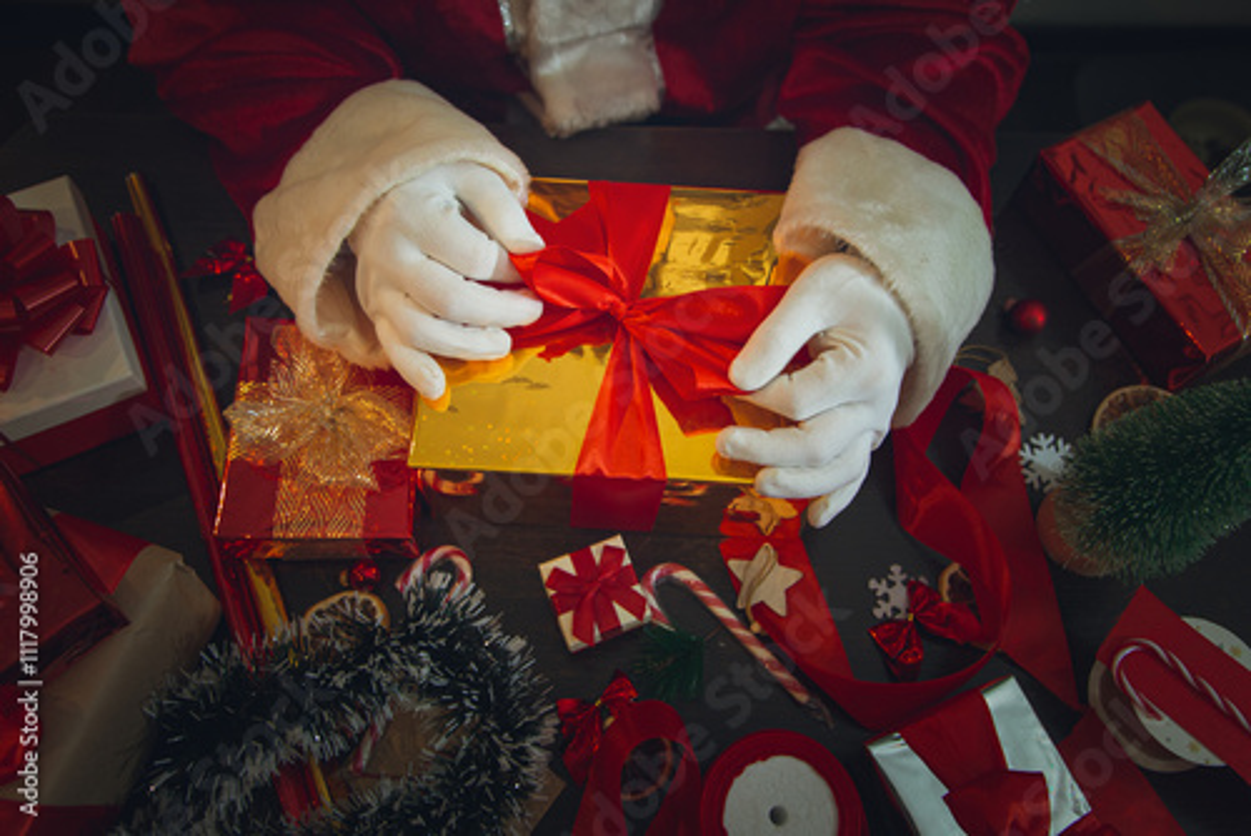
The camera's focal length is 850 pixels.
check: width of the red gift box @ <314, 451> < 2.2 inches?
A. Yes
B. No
B
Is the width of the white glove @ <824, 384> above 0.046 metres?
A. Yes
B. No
A
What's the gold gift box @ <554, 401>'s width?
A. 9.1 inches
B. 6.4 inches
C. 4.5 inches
A
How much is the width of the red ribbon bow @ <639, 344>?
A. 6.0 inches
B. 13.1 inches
A
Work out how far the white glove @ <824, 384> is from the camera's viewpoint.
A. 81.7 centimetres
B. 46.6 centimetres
B
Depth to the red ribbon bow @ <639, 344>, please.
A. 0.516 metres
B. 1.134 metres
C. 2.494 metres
A
